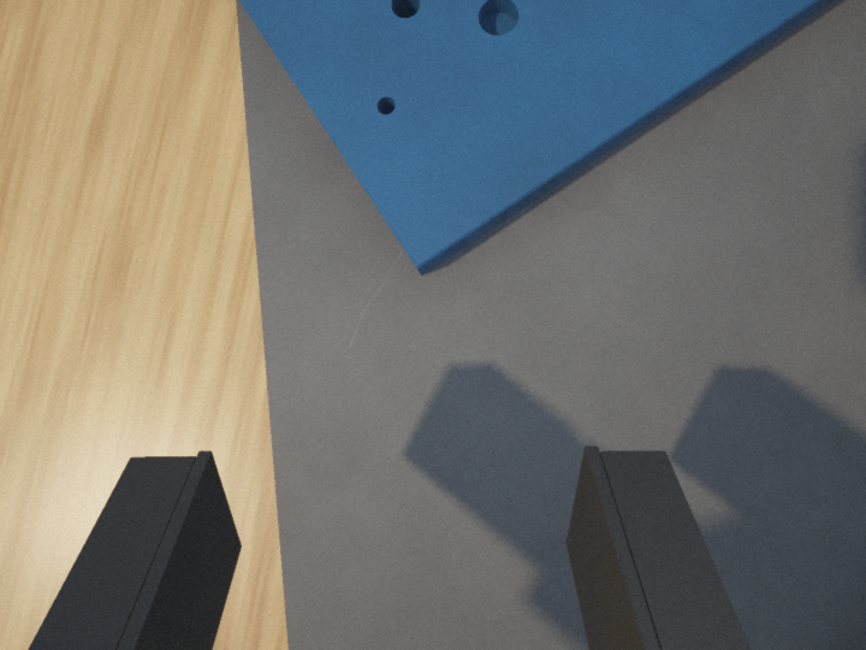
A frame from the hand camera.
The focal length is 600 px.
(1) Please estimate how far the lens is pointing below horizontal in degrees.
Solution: 82
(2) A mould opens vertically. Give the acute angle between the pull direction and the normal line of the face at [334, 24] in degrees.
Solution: 0
